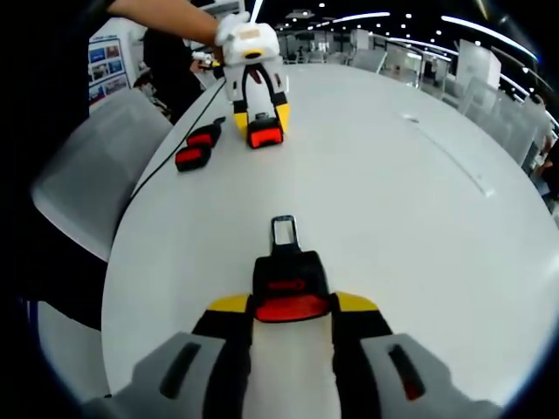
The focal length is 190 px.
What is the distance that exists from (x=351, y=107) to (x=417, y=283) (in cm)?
40.4

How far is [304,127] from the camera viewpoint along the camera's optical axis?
30.1 cm

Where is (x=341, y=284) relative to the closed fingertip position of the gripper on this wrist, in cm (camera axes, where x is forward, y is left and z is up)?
(0.6, -3.9, 0.7)

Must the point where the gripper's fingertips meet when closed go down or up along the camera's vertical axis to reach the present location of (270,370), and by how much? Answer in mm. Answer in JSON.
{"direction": "down", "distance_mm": 48}

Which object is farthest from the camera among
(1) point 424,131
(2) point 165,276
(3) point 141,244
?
(1) point 424,131

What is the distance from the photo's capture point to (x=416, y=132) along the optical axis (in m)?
0.291

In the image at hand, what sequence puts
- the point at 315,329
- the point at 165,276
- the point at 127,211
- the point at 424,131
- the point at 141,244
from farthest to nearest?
1. the point at 424,131
2. the point at 127,211
3. the point at 141,244
4. the point at 165,276
5. the point at 315,329

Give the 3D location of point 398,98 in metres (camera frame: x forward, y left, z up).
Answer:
(0.468, -0.402, 0.411)

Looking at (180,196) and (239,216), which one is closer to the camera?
(239,216)

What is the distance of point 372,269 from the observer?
0.135 m

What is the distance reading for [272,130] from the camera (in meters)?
0.242

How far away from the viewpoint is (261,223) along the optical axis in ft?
0.574

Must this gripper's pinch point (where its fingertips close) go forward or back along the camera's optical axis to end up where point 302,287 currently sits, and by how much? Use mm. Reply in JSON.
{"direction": "back", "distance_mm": 22}

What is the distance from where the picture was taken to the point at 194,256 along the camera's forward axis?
0.512ft

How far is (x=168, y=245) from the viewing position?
16.5 cm

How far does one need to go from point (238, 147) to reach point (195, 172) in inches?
3.11

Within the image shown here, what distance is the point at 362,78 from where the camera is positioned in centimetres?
71.6

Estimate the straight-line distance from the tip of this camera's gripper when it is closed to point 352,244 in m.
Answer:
0.069

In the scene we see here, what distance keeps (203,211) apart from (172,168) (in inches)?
5.56

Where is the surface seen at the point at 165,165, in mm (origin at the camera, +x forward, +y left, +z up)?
(273, 217, 87)

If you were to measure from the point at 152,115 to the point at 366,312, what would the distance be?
587mm

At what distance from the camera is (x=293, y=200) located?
0.624 feet

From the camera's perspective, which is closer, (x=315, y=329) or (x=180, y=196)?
(x=315, y=329)

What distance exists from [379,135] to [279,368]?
348mm

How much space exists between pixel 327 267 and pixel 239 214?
0.100 metres

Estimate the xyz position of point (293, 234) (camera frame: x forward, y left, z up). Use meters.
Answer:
(0.160, -0.007, -0.018)
